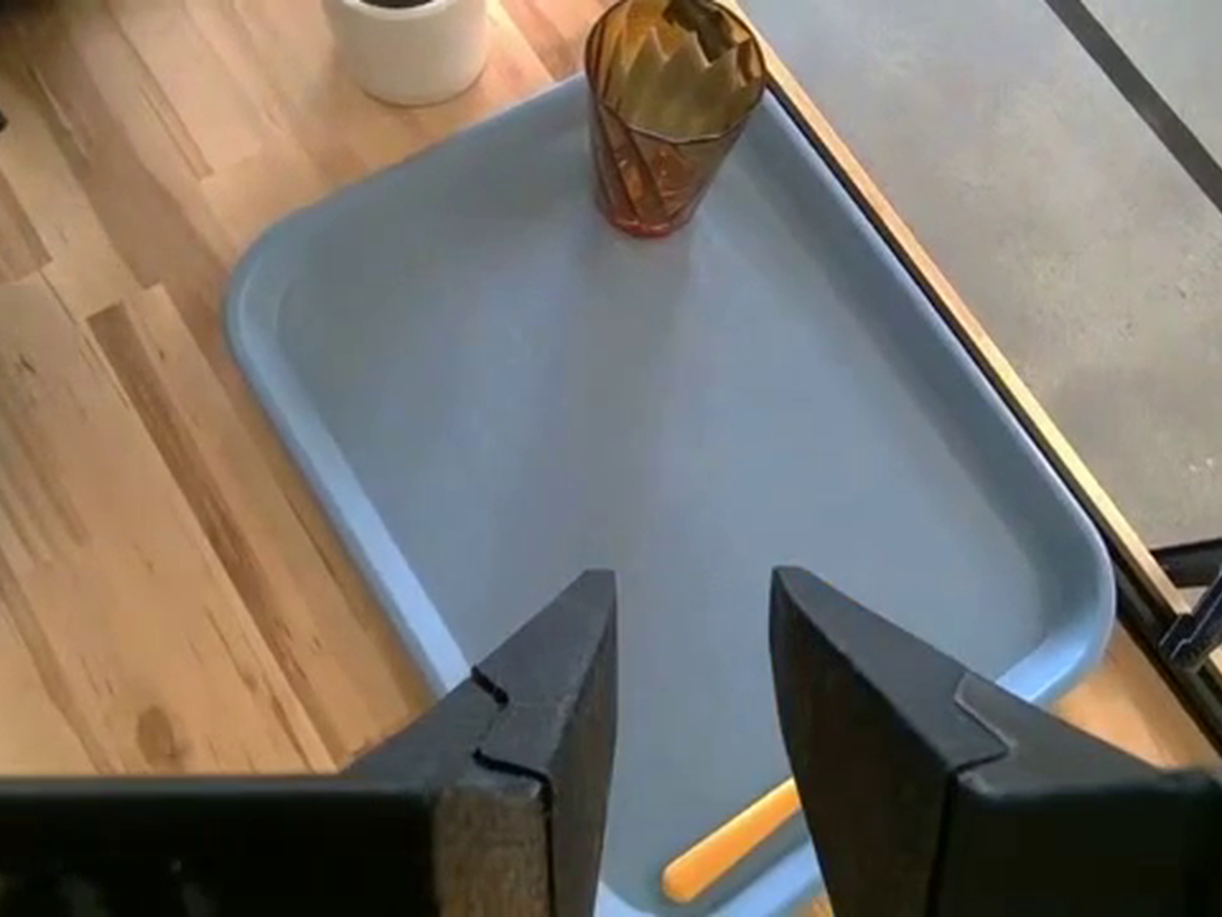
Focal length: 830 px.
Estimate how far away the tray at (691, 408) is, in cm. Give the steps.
Actual span: about 35.2 cm
Edge pixels: (416, 653), (914, 286)
Apparent span = sqrt((914 - 416)^2 + (653 - 286)^2) = 619 px
Depth = focal length * actual span / apparent span = 830 * 35.2 / 619 = 47.2 cm
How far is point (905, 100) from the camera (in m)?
1.611
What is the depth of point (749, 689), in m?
0.446
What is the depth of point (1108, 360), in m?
1.509
